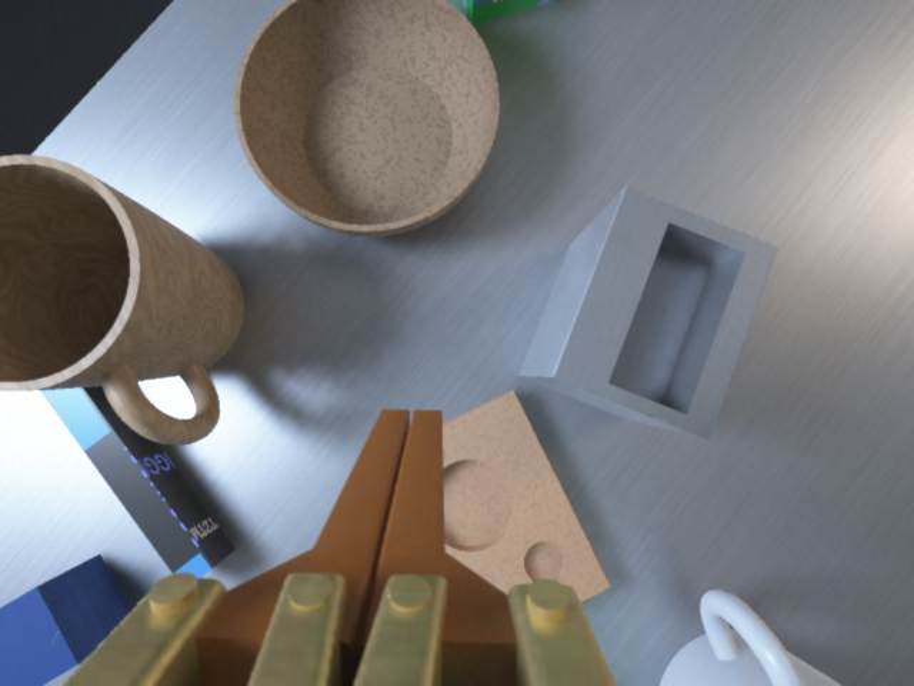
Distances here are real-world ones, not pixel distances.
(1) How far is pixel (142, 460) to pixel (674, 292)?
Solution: 0.24 m
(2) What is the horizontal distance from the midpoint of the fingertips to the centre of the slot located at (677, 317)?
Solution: 0.10 m
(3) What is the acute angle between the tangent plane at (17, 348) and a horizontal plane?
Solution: 88°
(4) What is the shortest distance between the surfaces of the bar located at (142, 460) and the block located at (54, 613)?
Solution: 0.04 m
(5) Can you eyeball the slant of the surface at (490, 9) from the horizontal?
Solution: 90°
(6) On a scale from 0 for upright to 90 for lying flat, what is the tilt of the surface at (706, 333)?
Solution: 0°
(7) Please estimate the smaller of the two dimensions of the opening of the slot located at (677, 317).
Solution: 0.03 m
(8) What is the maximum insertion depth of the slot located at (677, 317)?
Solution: 0.02 m
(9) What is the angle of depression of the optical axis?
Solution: 86°
